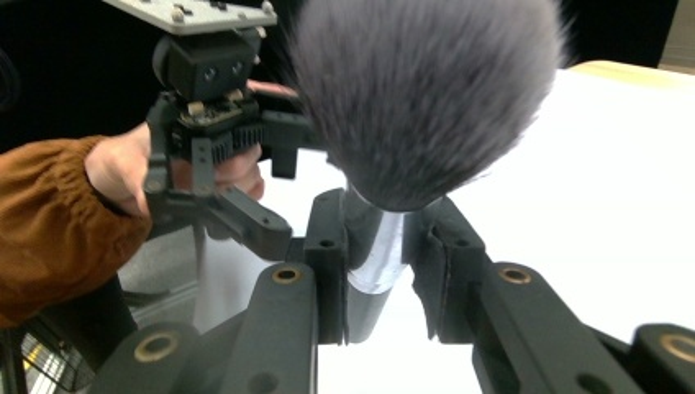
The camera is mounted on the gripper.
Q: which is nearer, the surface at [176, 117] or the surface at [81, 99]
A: surface at [176, 117]
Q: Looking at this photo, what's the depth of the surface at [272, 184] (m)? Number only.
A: 0.421
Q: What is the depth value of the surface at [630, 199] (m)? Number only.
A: 0.256
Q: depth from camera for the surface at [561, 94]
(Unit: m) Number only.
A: 0.417
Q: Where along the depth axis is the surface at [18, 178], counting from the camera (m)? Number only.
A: 0.244
